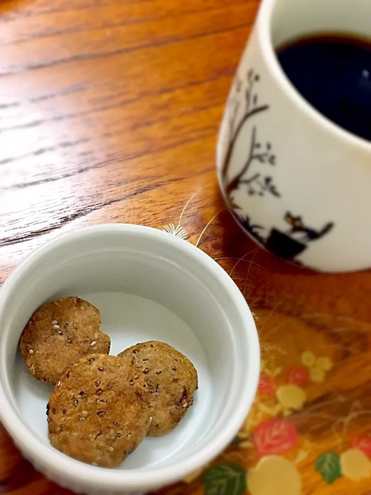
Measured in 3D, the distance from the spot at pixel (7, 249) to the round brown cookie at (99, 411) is 3 inches.
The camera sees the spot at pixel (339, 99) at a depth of 10 inches.
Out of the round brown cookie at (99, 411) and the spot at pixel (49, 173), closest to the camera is the round brown cookie at (99, 411).
